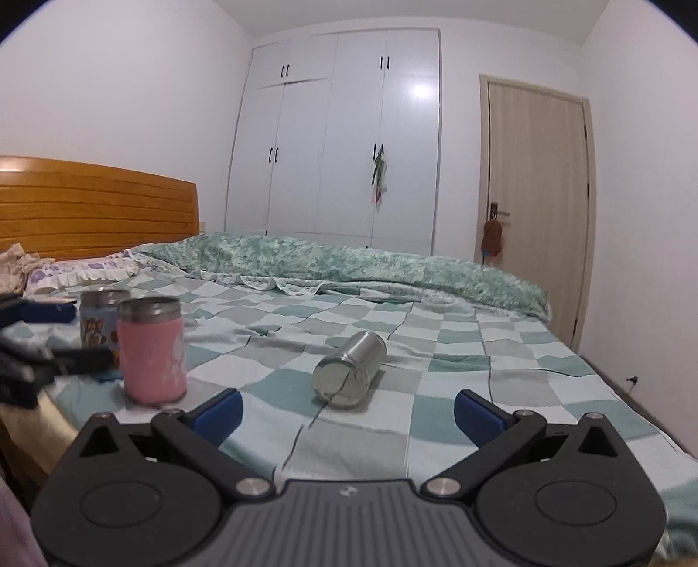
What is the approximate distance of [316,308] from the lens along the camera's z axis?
866 millimetres

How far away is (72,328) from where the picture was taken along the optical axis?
429mm

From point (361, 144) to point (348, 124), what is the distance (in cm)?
21.5

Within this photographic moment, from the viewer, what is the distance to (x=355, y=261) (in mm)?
1185

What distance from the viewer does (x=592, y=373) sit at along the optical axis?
435mm

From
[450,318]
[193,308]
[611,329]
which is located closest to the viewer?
[193,308]

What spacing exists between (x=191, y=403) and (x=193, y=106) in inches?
100.68

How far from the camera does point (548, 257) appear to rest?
200.6 centimetres

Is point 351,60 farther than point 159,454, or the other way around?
point 351,60

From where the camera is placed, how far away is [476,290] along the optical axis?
104.4cm

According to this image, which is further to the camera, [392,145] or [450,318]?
[392,145]

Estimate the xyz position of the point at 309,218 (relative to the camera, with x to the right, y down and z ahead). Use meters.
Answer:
(-0.325, -0.744, 2.418)

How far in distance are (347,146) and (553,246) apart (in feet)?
5.576

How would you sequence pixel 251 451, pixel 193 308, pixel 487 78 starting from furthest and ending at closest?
pixel 487 78 → pixel 193 308 → pixel 251 451

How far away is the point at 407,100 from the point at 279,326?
2244mm

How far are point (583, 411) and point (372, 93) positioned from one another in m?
2.578

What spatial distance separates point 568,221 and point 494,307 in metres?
1.574

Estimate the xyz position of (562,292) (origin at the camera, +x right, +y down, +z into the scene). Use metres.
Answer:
(1.545, -0.168, 2.017)

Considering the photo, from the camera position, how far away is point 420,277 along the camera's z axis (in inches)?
42.72

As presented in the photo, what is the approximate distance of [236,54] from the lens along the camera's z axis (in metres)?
2.109

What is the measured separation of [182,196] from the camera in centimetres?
199.0

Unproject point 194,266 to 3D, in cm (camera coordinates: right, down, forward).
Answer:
(-69.4, -21.2, 130.5)

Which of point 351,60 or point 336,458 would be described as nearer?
point 336,458
